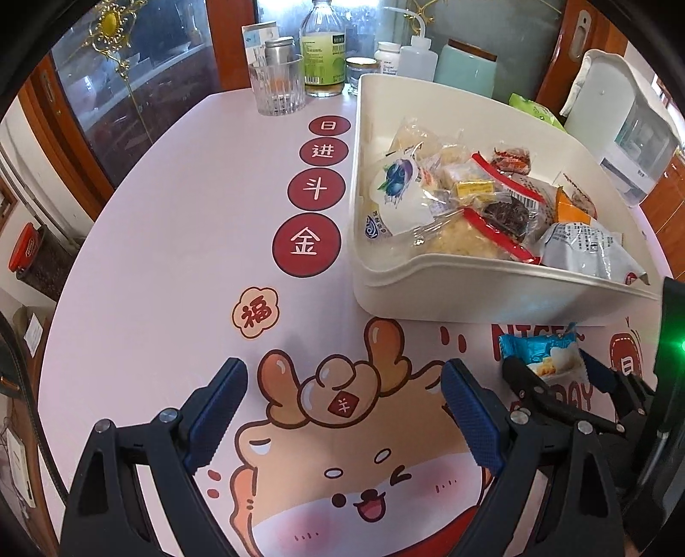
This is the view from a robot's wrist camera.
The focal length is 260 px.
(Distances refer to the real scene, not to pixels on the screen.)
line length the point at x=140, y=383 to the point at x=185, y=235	13.9 centimetres
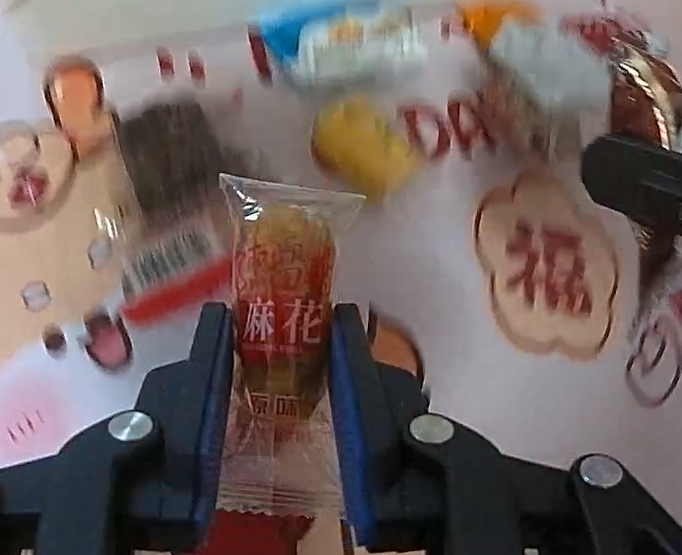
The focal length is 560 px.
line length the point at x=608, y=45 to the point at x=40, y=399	36.5 centimetres
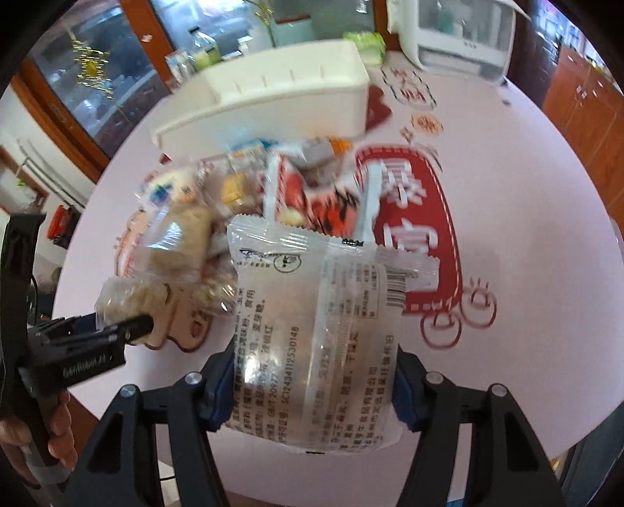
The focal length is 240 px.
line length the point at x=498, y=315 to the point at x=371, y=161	21.9 centimetres
